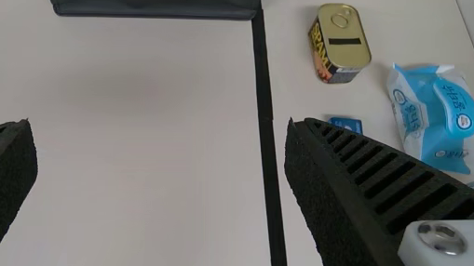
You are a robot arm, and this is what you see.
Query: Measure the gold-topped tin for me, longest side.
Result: 11.0 cm
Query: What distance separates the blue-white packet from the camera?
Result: 42.1 cm
